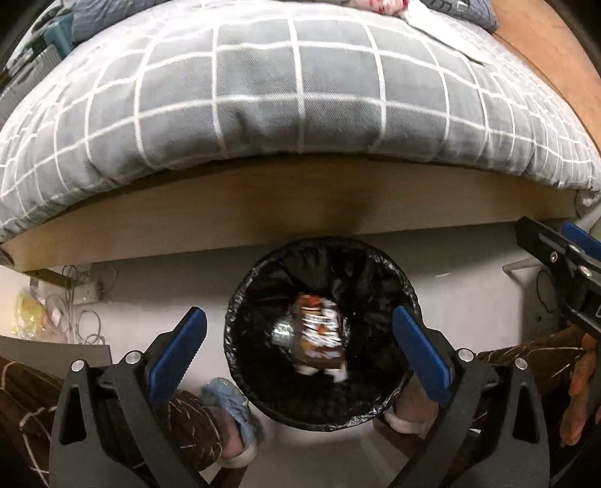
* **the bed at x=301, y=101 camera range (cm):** 11
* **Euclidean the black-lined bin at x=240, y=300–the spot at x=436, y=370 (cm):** 27
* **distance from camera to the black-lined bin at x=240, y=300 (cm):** 30
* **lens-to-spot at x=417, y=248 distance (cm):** 60
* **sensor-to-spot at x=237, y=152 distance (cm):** 13
